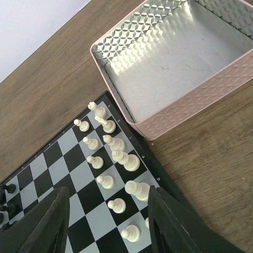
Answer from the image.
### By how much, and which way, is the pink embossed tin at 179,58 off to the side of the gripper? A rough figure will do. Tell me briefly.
From here, 4 in right.

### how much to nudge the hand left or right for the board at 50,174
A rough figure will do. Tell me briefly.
3 in left.

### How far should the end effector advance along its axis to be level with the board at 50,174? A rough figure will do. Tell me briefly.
7 in along the approach axis.

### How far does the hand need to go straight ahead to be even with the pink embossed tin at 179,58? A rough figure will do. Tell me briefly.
Looks like 9 in.

